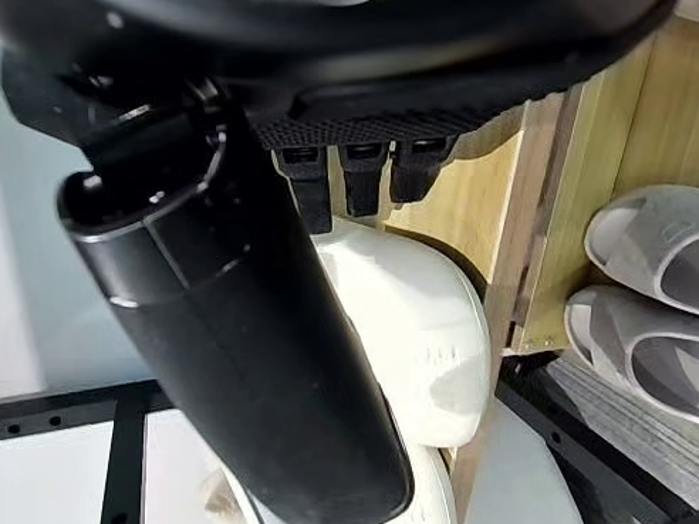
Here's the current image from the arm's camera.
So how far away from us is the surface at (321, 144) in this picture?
3.0 in.
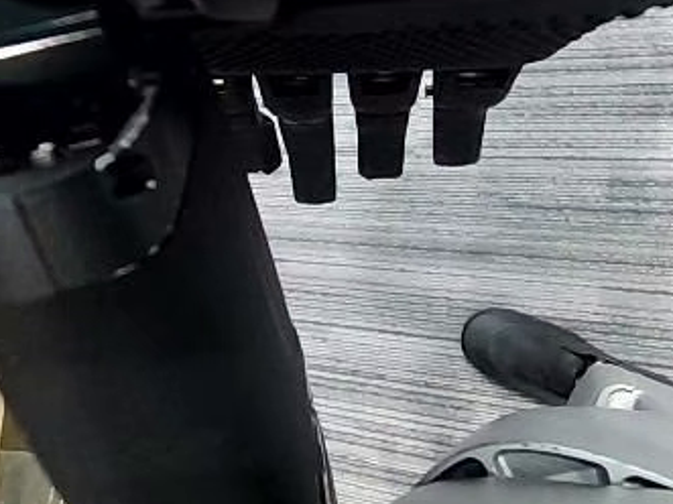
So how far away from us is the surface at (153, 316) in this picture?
2.3 in.
